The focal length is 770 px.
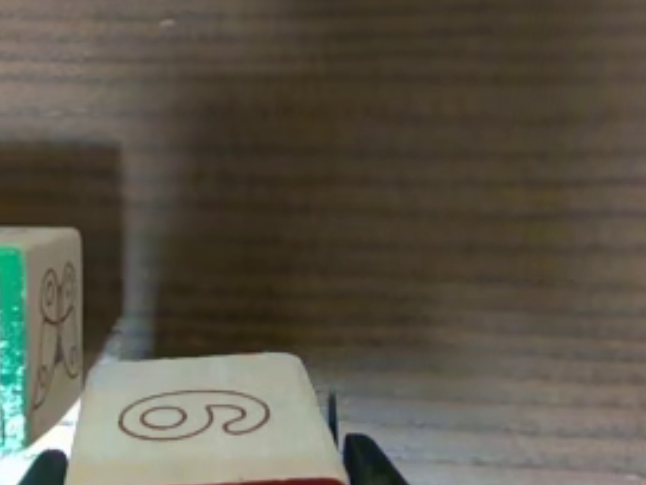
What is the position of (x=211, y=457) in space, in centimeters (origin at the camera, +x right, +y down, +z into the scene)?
(-1.2, 2.4, 8.3)

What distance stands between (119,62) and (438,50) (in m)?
0.051

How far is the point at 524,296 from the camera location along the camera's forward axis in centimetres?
13.0

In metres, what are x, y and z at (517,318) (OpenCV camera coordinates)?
(0.030, 0.012, 0.130)

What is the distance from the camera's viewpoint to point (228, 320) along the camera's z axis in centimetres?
12.7

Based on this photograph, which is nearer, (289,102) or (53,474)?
(53,474)

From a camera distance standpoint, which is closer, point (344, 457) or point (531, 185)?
point (344, 457)

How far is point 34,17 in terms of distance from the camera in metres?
0.120

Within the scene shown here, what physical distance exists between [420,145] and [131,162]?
0.153 ft

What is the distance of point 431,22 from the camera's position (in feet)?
0.411

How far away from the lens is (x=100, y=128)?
0.122m

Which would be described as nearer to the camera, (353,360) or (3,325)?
(3,325)

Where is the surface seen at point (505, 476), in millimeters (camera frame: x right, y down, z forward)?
(29, 38, 132)

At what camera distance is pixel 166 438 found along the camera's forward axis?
0.087 m

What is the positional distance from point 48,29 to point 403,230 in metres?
0.067

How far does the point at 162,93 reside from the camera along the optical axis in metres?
0.123

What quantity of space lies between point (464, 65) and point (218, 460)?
2.96 inches

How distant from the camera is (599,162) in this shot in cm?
12.9

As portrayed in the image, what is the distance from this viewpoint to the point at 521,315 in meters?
0.130

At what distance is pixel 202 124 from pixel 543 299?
61mm

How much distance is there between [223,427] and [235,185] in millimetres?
47
